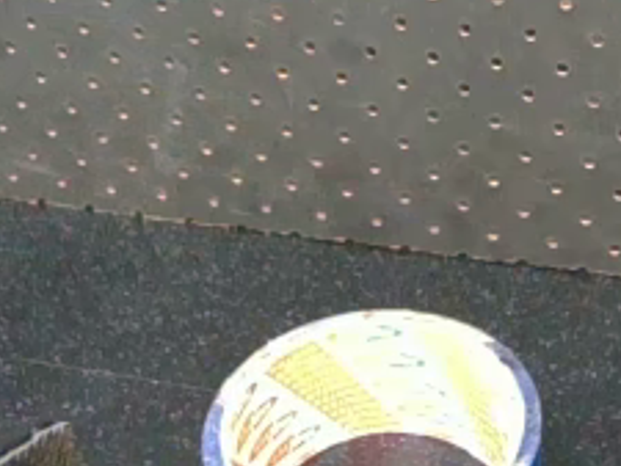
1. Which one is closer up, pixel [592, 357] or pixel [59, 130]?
pixel [592, 357]
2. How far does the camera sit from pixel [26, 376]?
approximately 369 millimeters
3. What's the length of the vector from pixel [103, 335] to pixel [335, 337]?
approximately 127 millimeters
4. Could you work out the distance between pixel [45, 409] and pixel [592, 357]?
approximately 197 millimeters
